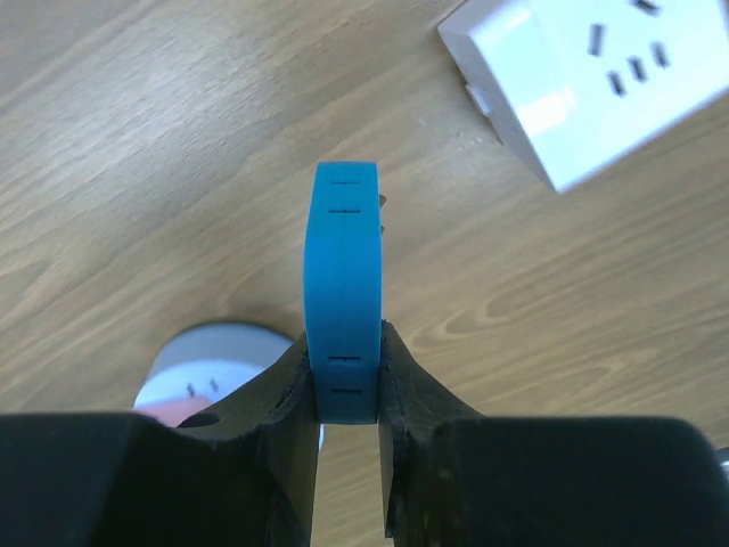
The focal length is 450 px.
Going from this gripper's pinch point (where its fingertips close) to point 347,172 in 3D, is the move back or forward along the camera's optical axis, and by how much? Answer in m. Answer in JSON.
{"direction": "back", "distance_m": 0.029}

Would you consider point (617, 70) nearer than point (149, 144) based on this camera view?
Yes

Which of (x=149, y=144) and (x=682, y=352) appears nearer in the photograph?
(x=149, y=144)

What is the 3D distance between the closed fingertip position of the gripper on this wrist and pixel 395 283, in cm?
8.6

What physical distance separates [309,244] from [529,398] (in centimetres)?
23.1

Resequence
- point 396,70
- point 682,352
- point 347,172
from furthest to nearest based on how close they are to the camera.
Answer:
1. point 682,352
2. point 396,70
3. point 347,172

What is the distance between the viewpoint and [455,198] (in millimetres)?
210

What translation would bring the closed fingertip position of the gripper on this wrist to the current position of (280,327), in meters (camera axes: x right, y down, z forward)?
(-0.041, 0.008, 0.094)

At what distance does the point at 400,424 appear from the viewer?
0.233 feet

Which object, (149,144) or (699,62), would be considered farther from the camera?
(149,144)

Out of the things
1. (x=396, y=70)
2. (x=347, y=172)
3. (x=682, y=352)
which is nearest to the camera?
(x=347, y=172)

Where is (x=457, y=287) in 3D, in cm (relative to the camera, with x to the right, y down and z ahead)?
(4.7, 0.6, 23.5)

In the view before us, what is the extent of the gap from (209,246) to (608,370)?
24.0 centimetres

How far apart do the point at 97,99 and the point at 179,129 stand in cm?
3.3

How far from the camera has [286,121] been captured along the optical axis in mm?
189

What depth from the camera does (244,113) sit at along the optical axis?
0.19 meters

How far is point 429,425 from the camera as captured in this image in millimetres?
70

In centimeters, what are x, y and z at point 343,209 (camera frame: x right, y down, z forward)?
(-0.5, -1.6, 10.5)

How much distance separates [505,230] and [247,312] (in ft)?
0.45

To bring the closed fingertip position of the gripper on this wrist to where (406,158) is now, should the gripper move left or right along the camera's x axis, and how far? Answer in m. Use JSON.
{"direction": "right", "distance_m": 0.023}

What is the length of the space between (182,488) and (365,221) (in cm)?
6.9

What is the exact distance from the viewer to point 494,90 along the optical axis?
0.14 meters

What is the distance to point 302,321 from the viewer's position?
242mm

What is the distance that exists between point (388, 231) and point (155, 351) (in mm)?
145

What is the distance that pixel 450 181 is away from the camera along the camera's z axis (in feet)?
0.67

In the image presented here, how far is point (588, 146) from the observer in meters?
0.14

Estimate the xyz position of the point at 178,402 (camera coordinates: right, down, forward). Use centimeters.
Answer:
(-9.5, 6.3, 22.5)
